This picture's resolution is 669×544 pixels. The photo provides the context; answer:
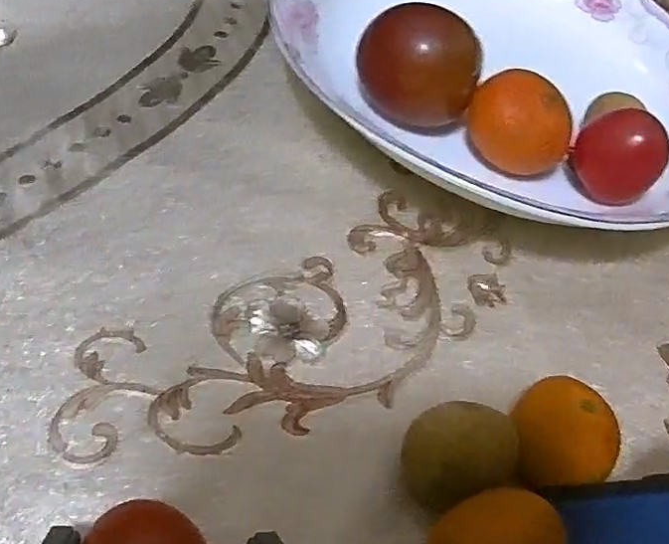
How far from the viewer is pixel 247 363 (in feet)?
0.63

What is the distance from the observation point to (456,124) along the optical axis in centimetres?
25.4

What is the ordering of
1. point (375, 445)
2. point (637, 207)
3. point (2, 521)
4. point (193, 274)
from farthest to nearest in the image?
1. point (637, 207)
2. point (193, 274)
3. point (375, 445)
4. point (2, 521)

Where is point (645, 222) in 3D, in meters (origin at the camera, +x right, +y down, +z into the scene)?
(0.092, -0.017, 0.204)

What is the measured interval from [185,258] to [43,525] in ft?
0.28

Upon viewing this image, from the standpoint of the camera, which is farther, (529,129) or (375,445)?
(529,129)

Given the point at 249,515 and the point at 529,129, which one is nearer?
the point at 249,515

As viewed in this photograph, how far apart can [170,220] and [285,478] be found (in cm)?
8.6

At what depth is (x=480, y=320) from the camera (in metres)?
0.21

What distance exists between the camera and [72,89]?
246 mm

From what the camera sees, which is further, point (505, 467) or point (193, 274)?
point (193, 274)

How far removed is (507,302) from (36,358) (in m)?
0.14

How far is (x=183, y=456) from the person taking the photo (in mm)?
172

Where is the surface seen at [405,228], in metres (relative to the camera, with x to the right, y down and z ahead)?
(0.022, -0.014, 0.231)

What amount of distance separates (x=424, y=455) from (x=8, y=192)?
0.15 meters

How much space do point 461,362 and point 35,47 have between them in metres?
0.19

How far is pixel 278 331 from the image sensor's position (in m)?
0.20

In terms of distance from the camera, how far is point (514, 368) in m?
0.21

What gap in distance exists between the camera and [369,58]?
0.23 m

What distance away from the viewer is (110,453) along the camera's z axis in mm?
168

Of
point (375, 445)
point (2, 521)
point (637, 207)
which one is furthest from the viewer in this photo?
point (637, 207)

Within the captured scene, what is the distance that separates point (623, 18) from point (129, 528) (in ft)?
0.94

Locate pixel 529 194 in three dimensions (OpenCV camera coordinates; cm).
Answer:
(6.5, -2.6, 23.8)
